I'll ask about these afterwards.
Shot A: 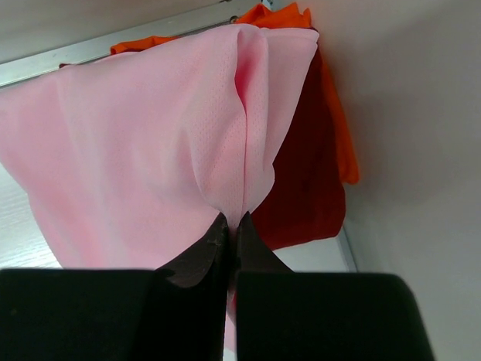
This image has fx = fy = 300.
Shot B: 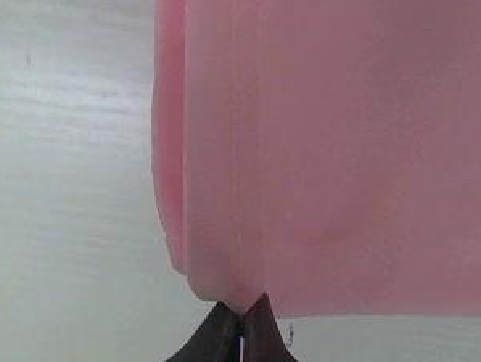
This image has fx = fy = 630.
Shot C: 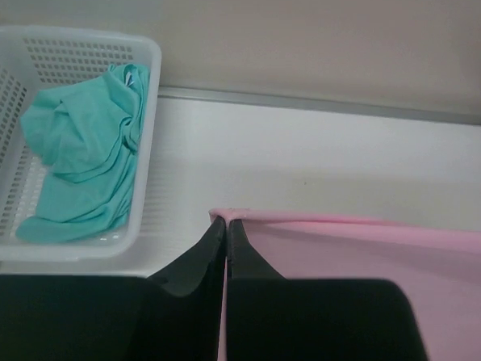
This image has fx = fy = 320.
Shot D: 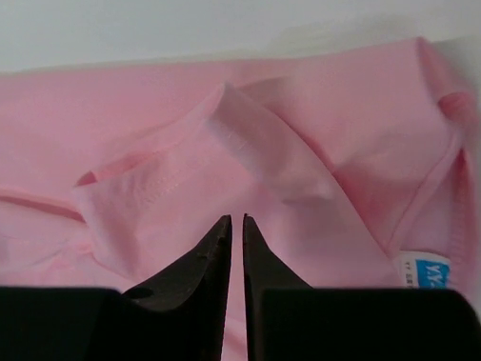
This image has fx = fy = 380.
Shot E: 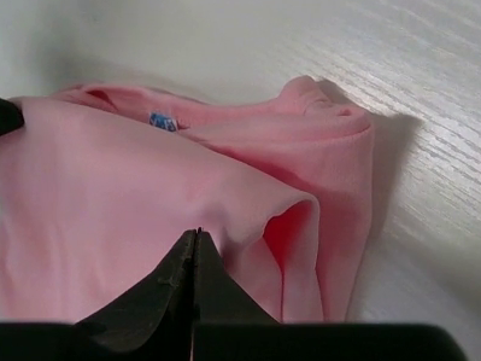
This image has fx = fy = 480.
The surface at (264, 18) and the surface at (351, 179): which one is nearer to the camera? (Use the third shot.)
the surface at (264, 18)
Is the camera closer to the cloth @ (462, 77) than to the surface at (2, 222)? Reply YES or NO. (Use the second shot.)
YES
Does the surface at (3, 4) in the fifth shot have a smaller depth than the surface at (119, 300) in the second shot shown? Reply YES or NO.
NO
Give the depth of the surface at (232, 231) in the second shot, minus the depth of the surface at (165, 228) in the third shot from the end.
-273 millimeters
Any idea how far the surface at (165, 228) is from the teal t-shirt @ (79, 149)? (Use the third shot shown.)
171 millimeters
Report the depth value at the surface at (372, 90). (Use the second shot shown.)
181 millimeters
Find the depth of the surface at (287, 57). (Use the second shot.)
180 millimeters
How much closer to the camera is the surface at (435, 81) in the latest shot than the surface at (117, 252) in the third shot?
211 millimeters
